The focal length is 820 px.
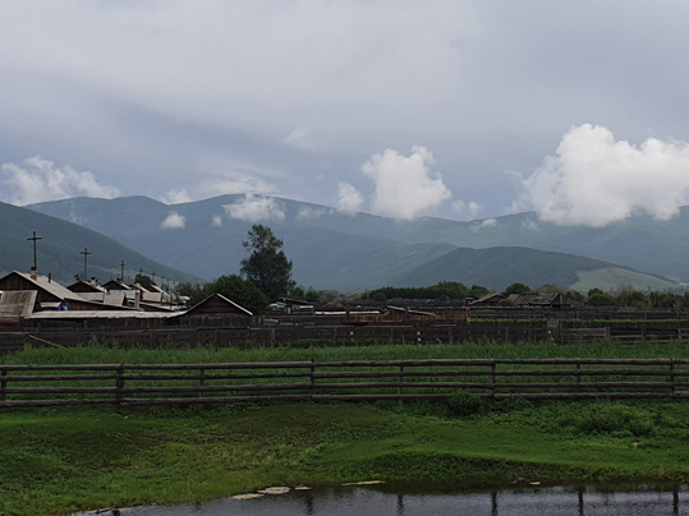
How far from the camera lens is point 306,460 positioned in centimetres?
1846

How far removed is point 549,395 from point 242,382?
32.0 ft

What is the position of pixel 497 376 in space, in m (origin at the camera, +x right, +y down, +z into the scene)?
(4.85, 3.75, 25.55)

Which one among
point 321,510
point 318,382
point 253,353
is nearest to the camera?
point 321,510

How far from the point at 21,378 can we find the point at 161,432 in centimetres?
521

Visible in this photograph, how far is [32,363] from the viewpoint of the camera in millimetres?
33575

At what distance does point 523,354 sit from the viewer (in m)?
31.0

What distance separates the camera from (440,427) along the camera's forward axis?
20.4 m

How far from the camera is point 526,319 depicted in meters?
58.6

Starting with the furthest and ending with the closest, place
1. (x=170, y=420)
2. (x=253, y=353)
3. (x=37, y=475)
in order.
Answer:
(x=253, y=353) > (x=170, y=420) > (x=37, y=475)

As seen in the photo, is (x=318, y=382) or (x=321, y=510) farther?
(x=318, y=382)

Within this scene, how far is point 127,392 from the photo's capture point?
23020mm

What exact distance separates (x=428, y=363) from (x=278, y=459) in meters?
5.83

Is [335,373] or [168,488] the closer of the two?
[168,488]

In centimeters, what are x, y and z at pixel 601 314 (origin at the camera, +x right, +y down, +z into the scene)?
(2451, 549, 7614)

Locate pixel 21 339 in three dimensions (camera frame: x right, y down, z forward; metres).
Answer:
(-15.88, 4.05, 43.28)

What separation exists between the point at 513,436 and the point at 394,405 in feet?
12.8

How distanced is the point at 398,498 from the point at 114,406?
34.6 feet

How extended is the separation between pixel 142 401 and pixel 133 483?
6025 millimetres

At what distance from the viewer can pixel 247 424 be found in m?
21.3

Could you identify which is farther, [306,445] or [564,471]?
[306,445]

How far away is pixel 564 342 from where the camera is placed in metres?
36.9

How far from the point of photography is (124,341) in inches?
1675
